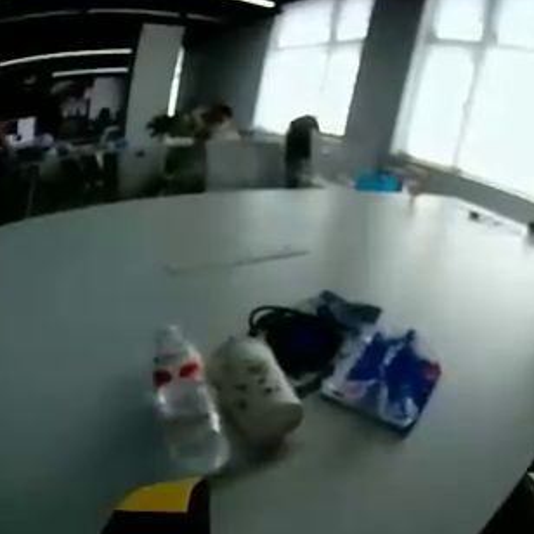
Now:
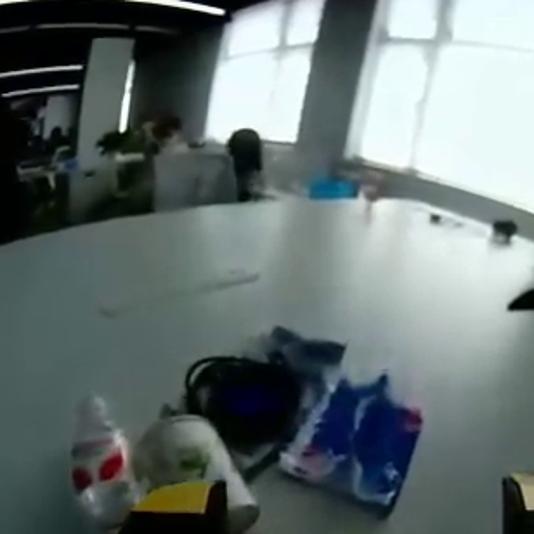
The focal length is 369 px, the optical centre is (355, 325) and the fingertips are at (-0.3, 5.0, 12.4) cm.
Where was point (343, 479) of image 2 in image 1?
[371, 404]
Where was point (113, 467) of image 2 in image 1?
[190, 370]
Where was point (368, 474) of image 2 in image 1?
[392, 402]
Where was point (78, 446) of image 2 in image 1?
[159, 356]
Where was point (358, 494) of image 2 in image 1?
[382, 417]
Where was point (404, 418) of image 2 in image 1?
[426, 368]
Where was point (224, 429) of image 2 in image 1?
[278, 358]
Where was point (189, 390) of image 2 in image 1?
[252, 328]
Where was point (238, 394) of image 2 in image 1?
[290, 335]
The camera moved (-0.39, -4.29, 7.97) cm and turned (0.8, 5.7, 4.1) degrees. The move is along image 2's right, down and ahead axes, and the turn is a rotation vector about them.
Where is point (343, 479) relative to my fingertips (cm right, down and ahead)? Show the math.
Same point in image 1: (371, 404)
Lens distortion: too large to triangulate
Estimated depth ≈ 28.0 cm
Right of the camera ≈ -1.0 cm
Down from the camera ≈ 12.4 cm
From the fingertips = (right, down, depth) − fingertips = (-1.0, 12.4, 28.0) − (-0.3, 5.0, 12.4) = (-0.7, 7.4, 15.6) cm
Would the fingertips close on that exact spot? no
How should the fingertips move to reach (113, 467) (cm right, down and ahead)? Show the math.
Same point in image 1: (190, 370)
Lens distortion: too large to triangulate
Estimated depth ≈ 19.6 cm
Right of the camera ≈ -16.4 cm
Down from the camera ≈ 9.6 cm
From the fingertips = (right, down, depth) − fingertips = (-16.4, 9.6, 19.6) − (-0.3, 5.0, 12.4) = (-16.1, 4.6, 7.2) cm
Would the fingertips close on that exact spot? no
